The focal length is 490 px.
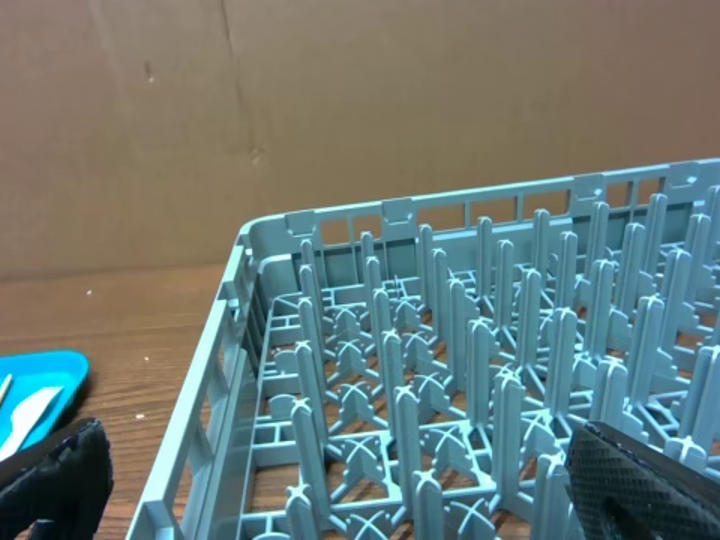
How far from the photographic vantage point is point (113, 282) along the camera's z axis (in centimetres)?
62.5

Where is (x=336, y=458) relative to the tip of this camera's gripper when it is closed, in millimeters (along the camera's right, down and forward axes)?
(-11, 84, 211)

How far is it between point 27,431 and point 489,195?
44.4cm

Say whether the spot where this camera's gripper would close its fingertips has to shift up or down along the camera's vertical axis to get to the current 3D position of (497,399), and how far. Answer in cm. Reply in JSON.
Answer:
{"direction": "down", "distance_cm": 3.1}

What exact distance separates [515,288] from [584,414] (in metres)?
0.17

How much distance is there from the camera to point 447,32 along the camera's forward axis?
1.717 ft

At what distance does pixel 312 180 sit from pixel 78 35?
12.06 inches

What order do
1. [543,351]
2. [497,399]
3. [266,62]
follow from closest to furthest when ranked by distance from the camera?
[497,399]
[543,351]
[266,62]

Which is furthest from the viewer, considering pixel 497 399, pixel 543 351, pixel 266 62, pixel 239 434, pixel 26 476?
pixel 266 62

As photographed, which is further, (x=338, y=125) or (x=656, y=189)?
(x=338, y=125)

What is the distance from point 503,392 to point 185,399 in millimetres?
157

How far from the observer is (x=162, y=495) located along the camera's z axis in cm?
18.5

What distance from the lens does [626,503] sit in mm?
79

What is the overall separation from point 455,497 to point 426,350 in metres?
0.13

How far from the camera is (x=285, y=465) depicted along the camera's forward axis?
0.32 meters

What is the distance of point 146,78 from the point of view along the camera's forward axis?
54.6cm

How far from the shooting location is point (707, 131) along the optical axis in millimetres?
564

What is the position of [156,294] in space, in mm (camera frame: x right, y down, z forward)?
(-246, 30, 579)

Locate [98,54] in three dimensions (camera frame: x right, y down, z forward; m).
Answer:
(-0.297, -0.244, 0.534)

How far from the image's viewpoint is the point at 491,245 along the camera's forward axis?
47.0 centimetres

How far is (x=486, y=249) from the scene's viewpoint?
46.4 cm

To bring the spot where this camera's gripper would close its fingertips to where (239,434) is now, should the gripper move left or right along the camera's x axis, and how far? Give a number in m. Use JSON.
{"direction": "left", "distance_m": 0.070}

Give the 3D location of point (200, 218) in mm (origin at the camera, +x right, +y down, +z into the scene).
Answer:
(-208, -67, 625)

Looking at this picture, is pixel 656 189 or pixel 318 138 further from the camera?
pixel 318 138

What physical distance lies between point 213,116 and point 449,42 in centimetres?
27.9

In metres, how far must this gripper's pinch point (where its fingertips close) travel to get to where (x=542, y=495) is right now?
0.18

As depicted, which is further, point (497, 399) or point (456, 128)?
point (456, 128)
